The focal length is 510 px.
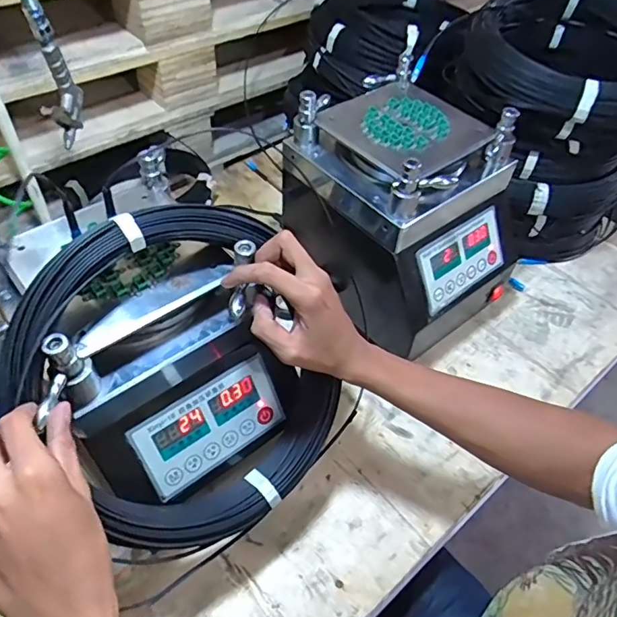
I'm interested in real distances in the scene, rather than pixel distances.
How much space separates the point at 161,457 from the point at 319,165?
40.0 centimetres

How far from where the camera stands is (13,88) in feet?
2.645

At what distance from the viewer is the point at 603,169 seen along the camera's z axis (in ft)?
2.631

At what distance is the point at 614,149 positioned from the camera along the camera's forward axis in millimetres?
765

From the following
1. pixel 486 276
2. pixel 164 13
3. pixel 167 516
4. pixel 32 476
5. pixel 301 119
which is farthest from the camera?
pixel 164 13

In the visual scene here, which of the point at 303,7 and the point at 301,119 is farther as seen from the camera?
the point at 303,7

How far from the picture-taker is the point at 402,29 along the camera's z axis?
863 millimetres

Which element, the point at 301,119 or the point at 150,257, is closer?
the point at 150,257

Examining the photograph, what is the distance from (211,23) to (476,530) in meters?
1.303

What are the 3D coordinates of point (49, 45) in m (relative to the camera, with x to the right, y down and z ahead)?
(-0.327, -0.331, 0.657)

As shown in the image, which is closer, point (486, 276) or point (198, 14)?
point (486, 276)

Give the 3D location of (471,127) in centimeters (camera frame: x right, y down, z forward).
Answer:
(20.7, -22.8, 66.1)

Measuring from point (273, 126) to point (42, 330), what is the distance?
1.016 meters

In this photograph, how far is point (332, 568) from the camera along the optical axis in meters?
0.564

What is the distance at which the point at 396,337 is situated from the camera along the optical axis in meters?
0.829

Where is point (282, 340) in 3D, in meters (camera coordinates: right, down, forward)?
(-0.023, 0.028, 0.444)

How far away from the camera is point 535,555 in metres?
1.279

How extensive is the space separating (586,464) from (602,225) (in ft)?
2.311

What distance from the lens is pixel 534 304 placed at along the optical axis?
844mm

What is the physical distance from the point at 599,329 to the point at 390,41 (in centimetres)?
58.5

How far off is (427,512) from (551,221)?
1.718 ft

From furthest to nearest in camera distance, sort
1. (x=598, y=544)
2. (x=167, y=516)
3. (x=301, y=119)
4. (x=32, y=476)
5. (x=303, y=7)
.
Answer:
(x=303, y=7) > (x=301, y=119) > (x=167, y=516) > (x=598, y=544) > (x=32, y=476)

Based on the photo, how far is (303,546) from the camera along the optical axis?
57.5 cm
